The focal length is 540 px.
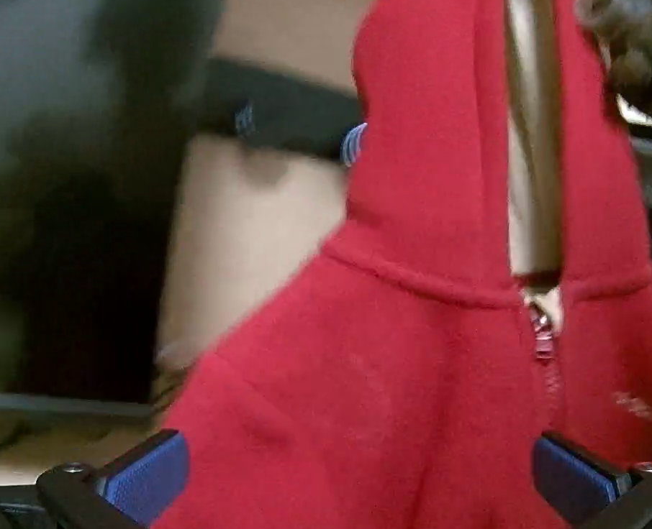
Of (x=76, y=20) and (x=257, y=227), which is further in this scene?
(x=257, y=227)

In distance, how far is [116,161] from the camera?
0.323 m

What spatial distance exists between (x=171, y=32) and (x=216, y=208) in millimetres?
272

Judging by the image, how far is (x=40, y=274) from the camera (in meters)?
0.314

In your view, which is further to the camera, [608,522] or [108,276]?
[108,276]

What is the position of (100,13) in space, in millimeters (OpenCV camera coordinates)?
(-144, -161, 296)

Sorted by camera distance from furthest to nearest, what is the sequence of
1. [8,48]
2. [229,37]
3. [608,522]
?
[229,37] > [8,48] > [608,522]

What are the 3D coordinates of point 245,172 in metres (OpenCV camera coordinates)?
(-0.087, -0.100, 0.577)

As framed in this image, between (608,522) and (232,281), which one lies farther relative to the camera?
(232,281)

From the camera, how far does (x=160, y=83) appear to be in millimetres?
327

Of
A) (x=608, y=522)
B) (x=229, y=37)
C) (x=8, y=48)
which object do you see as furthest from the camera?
(x=229, y=37)

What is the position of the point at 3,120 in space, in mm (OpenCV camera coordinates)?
(-197, -91, 281)

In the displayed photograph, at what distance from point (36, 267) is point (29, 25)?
15.4 cm

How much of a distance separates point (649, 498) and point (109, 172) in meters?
0.330

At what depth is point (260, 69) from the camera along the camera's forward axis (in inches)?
21.07

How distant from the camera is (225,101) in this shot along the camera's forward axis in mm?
533

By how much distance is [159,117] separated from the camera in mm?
331

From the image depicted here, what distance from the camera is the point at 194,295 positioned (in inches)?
23.02

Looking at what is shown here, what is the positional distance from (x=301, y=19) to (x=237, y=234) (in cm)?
25.0

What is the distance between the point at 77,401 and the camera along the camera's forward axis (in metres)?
0.324

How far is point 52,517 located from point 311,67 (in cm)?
55.6

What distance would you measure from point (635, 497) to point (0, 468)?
421 millimetres

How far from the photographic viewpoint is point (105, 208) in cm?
32.6
